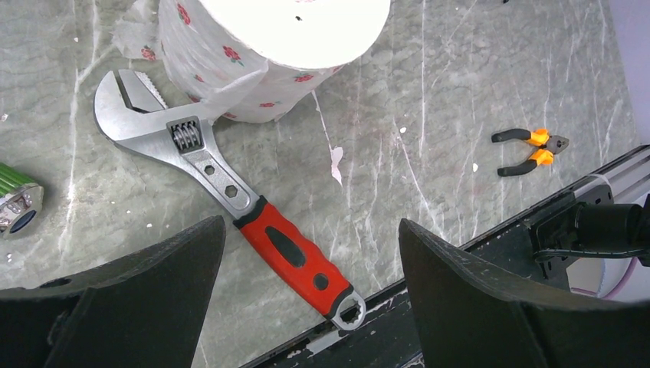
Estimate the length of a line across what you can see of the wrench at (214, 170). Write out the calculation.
Physical size ≈ 21.9 cm
Edge pixels: (102, 78), (345, 278)
Apparent size = √((345 - 102)² + (278 - 78)²) = 315 px
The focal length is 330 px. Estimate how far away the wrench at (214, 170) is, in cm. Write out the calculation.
Distance from the camera = focal length × physical size / apparent size = 330 × 21.9 / 315 = 22.9 cm
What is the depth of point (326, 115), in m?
0.29
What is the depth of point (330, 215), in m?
0.28
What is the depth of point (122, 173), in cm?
21.4
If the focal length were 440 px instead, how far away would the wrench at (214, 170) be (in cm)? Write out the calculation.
Distance from the camera = focal length × physical size / apparent size = 440 × 21.9 / 315 = 30.6 cm
